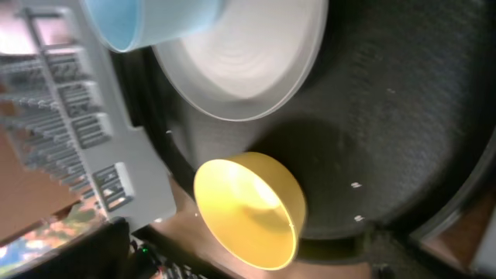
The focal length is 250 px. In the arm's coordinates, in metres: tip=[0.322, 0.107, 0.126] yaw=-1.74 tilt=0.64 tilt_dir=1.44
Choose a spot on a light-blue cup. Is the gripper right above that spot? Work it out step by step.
Light-blue cup: at (173, 15)
Going straight down, the gripper lands at: (351, 123)
Error right in the picture ≈ -0.119 m
Error up in the picture ≈ 0.074 m
Picture right, in the arm's axes = (cos(yaw), sin(yaw)) = (cos(-1.74), sin(-1.74)) = (-0.168, -0.986)
Picture up, in the arm's axes = (-sin(yaw), cos(yaw)) = (0.986, -0.168)
Move = error right * picture right + error up * picture up = -0.119 * (-0.168, -0.986) + 0.074 * (0.986, -0.168) = (0.093, 0.105) m
Target = tip + move = (0.322, 0.107) + (0.093, 0.105) = (0.415, 0.212) m
Length of the move = sqrt(0.093^2 + 0.105^2) = 0.140 m
Lined up (within 0.02 m)? 0.140 >= 0.02, so no
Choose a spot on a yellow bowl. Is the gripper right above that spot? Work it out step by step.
Yellow bowl: at (249, 194)
Going straight down, the gripper lands at: (351, 123)
Error right in the picture ≈ -0.094 m
Error up in the picture ≈ -0.110 m
Picture right, in the arm's axes = (cos(yaw), sin(yaw)) = (cos(-1.74), sin(-1.74)) = (-0.168, -0.986)
Picture up, in the arm's axes = (-sin(yaw), cos(yaw)) = (0.986, -0.168)
Move = error right * picture right + error up * picture up = -0.094 * (-0.168, -0.986) + (-0.110) * (0.986, -0.168) = (-0.093, 0.111) m
Target = tip + move = (0.322, 0.107) + (-0.093, 0.111) = (0.229, 0.218) m
Length of the move = sqrt((-0.093)^2 + 0.111^2) = 0.145 m
Lined up (within 0.02 m)? 0.145 >= 0.02, so no
